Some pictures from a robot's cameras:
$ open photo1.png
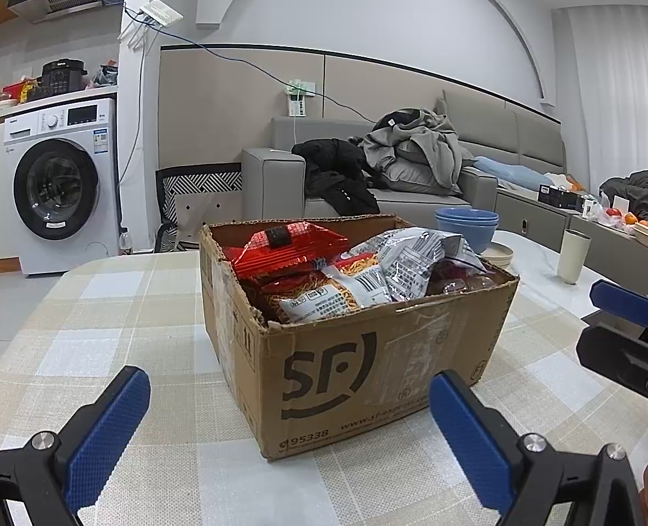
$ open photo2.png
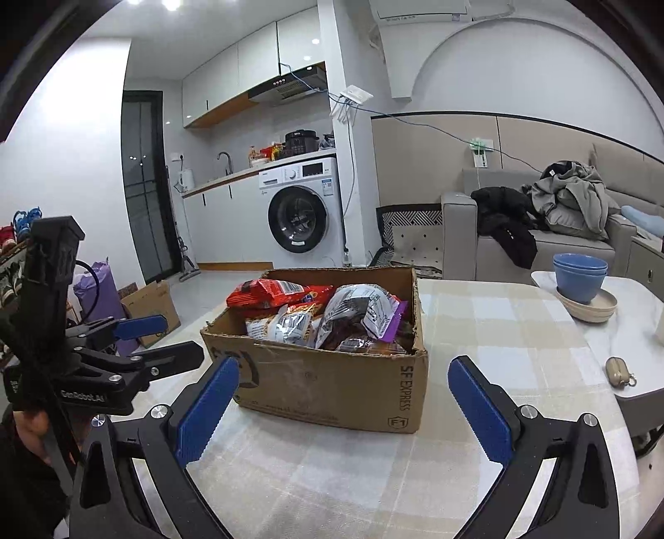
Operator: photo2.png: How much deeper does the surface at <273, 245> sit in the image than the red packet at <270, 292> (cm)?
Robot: 195.4 centimetres
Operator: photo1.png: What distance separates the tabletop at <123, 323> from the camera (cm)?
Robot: 34.3 centimetres
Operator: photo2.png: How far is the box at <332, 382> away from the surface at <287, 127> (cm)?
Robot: 261.4 centimetres
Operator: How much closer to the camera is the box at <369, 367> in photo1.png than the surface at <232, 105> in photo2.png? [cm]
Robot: 180.1 centimetres
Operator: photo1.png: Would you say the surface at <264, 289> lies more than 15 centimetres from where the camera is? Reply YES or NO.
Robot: YES
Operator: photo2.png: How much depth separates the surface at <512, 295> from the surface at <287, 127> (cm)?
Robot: 169.6 centimetres
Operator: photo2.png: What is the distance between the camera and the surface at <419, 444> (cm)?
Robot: 20.8 centimetres
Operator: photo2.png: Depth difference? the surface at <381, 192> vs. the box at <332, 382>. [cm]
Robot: 197.1 centimetres
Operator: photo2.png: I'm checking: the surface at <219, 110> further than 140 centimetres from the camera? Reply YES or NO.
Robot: YES
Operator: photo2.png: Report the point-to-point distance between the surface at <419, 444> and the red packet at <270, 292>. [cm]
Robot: 22.0 centimetres
